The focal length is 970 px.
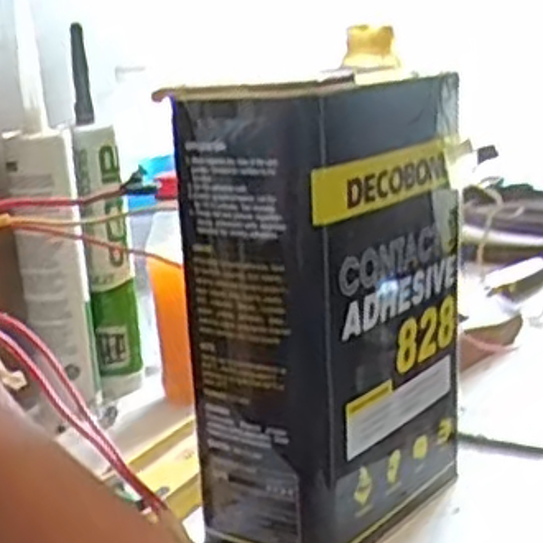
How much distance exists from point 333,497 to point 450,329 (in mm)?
137

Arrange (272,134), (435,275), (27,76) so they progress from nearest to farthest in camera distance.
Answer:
(272,134), (435,275), (27,76)

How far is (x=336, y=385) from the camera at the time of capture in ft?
1.552

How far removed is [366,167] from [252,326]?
94 mm

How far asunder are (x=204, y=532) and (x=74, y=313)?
0.250 meters

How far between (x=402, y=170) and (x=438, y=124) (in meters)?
0.047

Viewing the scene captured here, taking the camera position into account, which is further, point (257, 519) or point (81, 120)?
point (81, 120)

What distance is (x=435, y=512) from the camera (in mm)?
555

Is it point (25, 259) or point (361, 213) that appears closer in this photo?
point (361, 213)

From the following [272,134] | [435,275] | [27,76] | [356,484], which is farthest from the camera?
[27,76]

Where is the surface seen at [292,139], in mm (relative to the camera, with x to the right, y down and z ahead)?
(9, -59, 447)

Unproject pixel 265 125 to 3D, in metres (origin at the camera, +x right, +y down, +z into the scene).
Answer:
(-0.003, -0.065, 0.448)

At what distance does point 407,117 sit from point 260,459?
0.193 m

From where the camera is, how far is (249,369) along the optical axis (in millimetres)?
475

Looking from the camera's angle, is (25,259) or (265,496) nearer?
(265,496)

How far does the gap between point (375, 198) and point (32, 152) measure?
0.315m

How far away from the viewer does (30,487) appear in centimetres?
31.4

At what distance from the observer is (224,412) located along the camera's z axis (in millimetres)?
494

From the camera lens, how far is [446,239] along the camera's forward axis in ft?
1.812

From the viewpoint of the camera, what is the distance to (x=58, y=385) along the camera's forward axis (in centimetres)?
46.9

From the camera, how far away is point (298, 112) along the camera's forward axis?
0.442 m

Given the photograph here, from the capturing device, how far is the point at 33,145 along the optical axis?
27.58 inches

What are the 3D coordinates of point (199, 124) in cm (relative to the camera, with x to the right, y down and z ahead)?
(-3.4, -6.9, 46.5)
